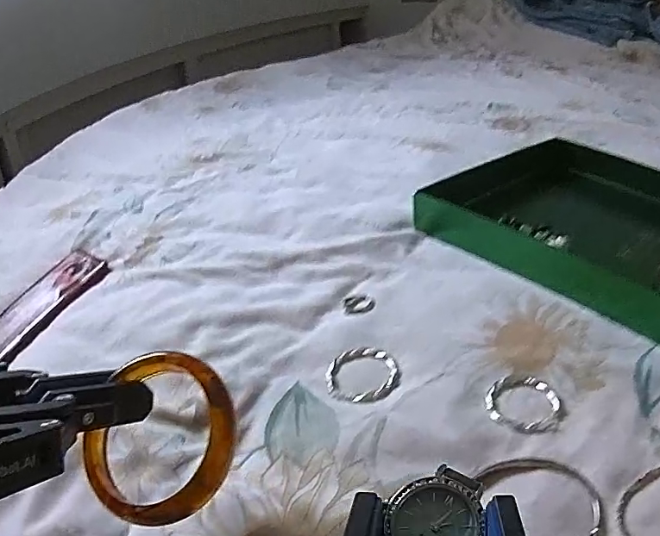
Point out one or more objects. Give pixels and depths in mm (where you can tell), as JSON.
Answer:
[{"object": "bangle", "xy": [216, 404]}, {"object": "green box", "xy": [604, 292], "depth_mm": 299}, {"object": "silver watch", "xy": [433, 529], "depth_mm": 101}]

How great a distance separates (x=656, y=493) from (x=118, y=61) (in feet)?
5.280

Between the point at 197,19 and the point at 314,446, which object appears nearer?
the point at 314,446

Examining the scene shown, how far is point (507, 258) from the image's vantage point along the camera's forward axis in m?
0.357

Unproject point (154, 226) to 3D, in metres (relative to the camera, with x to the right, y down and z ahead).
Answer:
(-0.178, -0.047, 0.519)

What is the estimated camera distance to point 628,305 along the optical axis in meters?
0.287

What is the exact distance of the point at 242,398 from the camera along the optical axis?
0.296m

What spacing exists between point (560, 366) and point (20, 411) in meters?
0.264

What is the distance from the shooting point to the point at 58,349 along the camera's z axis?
1.249ft

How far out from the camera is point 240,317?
358mm

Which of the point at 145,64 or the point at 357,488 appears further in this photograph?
the point at 145,64

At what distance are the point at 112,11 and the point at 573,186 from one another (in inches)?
54.63

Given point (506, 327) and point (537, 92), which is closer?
point (506, 327)

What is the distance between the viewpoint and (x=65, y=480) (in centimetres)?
26.7

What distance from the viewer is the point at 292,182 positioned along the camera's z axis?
554mm

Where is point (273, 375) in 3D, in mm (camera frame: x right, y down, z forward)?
(-34, 61, 306)

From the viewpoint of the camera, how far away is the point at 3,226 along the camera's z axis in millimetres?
621

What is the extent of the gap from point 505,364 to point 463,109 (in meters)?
0.556
